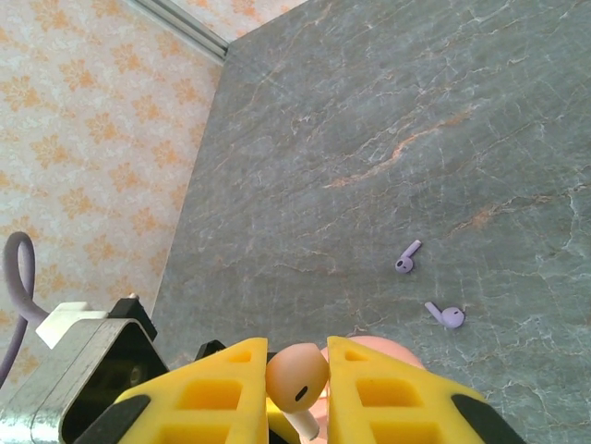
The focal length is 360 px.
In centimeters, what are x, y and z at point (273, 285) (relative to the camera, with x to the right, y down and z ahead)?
(-3.2, 8.2, 44.9)

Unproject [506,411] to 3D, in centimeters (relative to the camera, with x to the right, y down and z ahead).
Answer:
(14.4, 13.3, 24.8)

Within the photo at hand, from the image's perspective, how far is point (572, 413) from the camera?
8.85 inches

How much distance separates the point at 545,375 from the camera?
0.782 feet

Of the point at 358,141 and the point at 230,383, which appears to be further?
the point at 358,141

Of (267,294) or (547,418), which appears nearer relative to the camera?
(547,418)

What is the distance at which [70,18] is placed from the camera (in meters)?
0.61

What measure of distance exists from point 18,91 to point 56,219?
213 millimetres

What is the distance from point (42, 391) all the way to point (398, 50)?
43.2 cm

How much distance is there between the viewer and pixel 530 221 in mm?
269

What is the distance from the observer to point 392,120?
1.269ft

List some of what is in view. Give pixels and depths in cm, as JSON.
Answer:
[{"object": "counter", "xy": [369, 111], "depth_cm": 41.4}]

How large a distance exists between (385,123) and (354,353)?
349mm

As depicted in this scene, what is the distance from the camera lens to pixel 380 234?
359mm

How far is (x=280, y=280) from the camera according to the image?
17.44 inches

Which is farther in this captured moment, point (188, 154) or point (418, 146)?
point (188, 154)

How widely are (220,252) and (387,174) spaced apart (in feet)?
0.97

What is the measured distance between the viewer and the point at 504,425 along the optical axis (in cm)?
5.5
